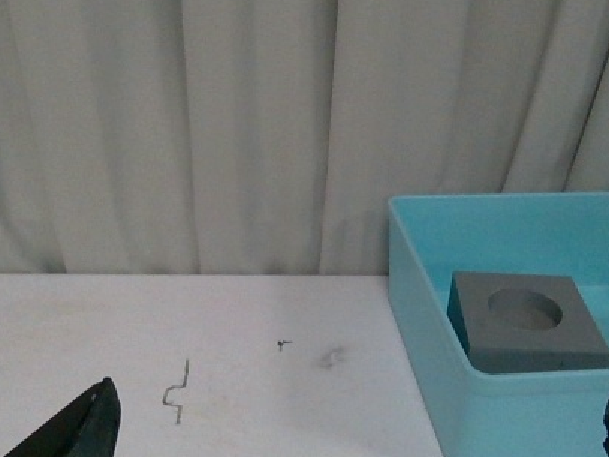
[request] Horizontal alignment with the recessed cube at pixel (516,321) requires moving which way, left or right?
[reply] right
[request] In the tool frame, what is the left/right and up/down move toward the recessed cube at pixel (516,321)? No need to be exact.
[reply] 15 cm right and 18 cm down
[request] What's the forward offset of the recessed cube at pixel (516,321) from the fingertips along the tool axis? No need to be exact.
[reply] 26 cm
